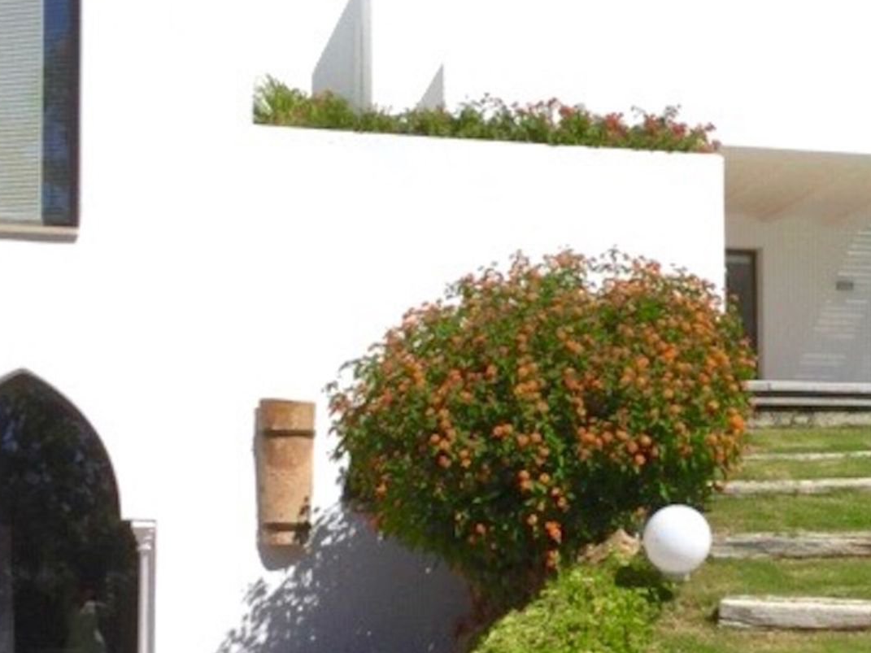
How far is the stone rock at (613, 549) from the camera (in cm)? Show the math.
Opposite edges: (581, 554), (640, 549)
Actual size ≈ 32.1 cm
Size in pixels = √((640 - 581)² + (554 - 549)²) = 59 px
Focal length ≈ 2000 px
Depth = focal length × actual size / size in pixels = 2000 × 32.1 / 59 = 1088.1 cm
